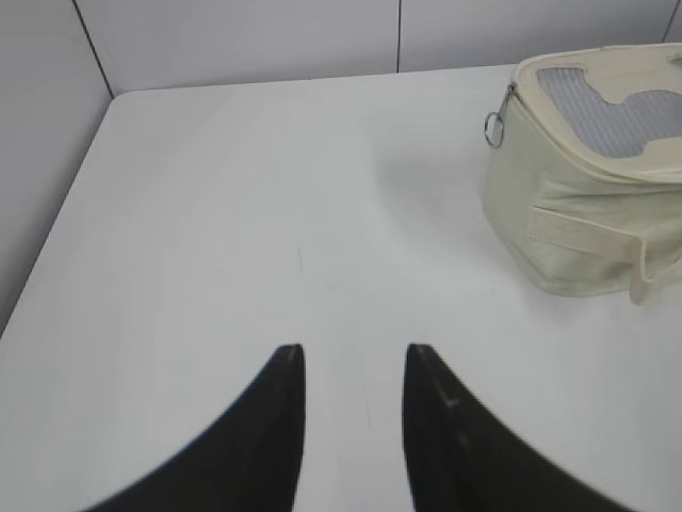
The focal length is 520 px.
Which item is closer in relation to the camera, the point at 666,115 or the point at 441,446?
the point at 441,446

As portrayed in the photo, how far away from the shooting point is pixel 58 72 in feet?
1.888

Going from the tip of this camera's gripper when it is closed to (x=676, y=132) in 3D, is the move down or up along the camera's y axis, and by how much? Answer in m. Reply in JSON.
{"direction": "up", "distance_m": 0.108}

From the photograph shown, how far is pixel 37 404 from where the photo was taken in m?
0.383

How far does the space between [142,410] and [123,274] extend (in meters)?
0.139

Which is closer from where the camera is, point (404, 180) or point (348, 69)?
point (404, 180)

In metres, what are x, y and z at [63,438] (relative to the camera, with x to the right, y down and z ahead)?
(-0.191, 0.138, 0.364)

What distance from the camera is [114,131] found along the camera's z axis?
62.9cm

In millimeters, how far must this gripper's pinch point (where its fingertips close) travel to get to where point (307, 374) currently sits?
281

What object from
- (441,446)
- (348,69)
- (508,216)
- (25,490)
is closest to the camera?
(441,446)

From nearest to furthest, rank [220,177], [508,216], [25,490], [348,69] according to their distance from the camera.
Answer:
[25,490] < [508,216] < [220,177] < [348,69]

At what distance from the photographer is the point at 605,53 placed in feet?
1.424

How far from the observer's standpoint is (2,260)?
46.6 centimetres

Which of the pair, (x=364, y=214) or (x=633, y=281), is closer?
(x=633, y=281)

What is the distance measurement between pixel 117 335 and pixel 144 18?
40.9 centimetres

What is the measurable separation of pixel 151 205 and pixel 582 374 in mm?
417

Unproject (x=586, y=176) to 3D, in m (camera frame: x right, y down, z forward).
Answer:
(0.163, -0.041, 0.350)

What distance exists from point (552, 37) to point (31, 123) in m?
0.640

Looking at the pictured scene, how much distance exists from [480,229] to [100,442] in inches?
13.95

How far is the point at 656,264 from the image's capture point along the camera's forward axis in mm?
413

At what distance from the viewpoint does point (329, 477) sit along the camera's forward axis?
339 mm

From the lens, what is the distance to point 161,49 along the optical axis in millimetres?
665

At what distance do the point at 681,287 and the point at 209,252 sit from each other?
40.6 cm

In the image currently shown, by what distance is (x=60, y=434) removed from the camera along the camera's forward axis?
366mm

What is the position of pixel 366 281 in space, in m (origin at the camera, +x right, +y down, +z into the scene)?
(0.021, 0.037, 0.453)

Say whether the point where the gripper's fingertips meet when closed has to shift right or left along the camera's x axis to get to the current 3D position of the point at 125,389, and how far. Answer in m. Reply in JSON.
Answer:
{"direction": "left", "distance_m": 0.162}

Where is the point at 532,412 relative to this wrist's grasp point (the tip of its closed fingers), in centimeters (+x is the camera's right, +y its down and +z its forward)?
(13.0, 8.5, 24.6)
